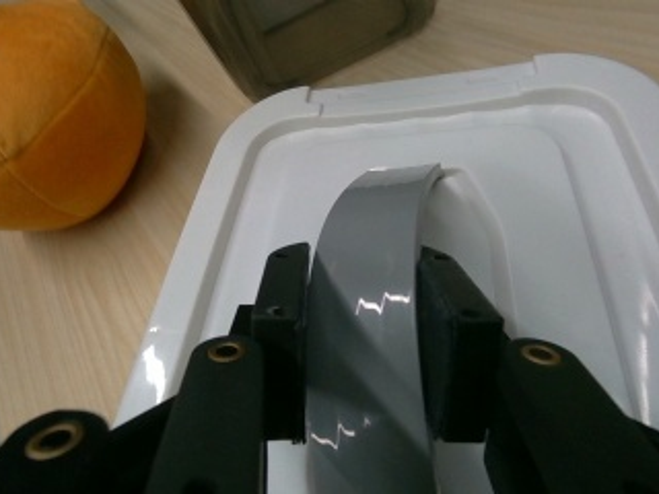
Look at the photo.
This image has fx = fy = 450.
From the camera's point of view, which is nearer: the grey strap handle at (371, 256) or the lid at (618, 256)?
The grey strap handle.
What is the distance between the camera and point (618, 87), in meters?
About 0.167 meters.
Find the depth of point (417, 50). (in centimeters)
About 25.3 centimeters.
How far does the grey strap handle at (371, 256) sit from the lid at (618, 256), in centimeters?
About 7.7 centimeters.
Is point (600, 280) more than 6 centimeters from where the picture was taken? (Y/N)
Y.
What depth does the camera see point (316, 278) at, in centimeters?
About 9.0 centimeters.
